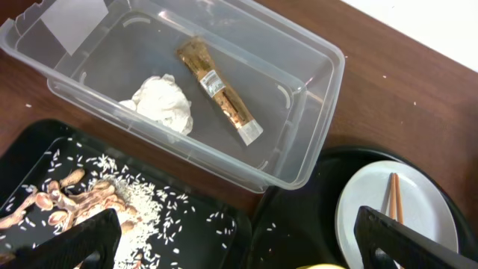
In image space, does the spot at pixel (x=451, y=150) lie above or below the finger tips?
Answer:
above
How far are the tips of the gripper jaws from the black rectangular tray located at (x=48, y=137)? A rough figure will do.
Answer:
29 centimeters
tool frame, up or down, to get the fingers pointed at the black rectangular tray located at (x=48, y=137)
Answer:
down
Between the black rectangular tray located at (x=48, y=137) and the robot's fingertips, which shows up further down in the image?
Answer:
the robot's fingertips
